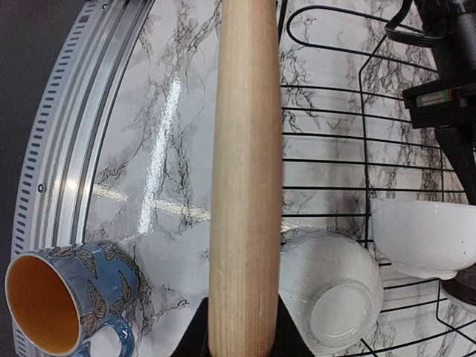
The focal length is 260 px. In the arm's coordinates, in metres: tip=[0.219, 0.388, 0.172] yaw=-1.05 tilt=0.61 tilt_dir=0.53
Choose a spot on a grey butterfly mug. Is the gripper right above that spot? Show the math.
Grey butterfly mug: pixel (71, 291)
Where the gripper would land: (238, 304)
Offset right in the picture ~ -0.113 m
Offset up in the picture ~ -0.020 m (measured parallel to the ground, though from here the point appears above the landing spot)
Picture right, in the arm's axes = (cos(yaw), sin(yaw)) = (cos(-1.05), sin(-1.05)) = (0.498, -0.867)
Picture up, in the arm's axes = (-sin(yaw), cos(yaw)) = (0.867, 0.498)
Move = offset right * picture right + offset up * picture up = -0.113 * (0.498, -0.867) + (-0.020) * (0.867, 0.498) = (-0.074, 0.088) m
New position = tip + move = (0.219, 0.388) + (-0.074, 0.088) = (0.145, 0.476) m
Length of the move = sqrt((-0.074)**2 + 0.088**2) = 0.115 m
Lined up (within 0.02 m)? 0.115 >= 0.02, so no
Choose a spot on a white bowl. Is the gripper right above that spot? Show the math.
White bowl: pixel (427, 238)
Where the gripper would land: (238, 304)
Offset right in the picture ~ 0.127 m
Offset up in the picture ~ 0.016 m
Picture right, in the arm's axes = (cos(yaw), sin(yaw)) = (cos(-1.05), sin(-1.05)) = (0.498, -0.867)
Picture up, in the arm's axes = (-sin(yaw), cos(yaw)) = (0.867, 0.498)
Move = offset right * picture right + offset up * picture up = 0.127 * (0.498, -0.867) + 0.016 * (0.867, 0.498) = (0.077, -0.102) m
New position = tip + move = (0.219, 0.388) + (0.077, -0.102) = (0.296, 0.286) m
Length of the move = sqrt(0.077**2 + (-0.102)**2) = 0.128 m
Lined up (within 0.02 m)? 0.128 >= 0.02, so no
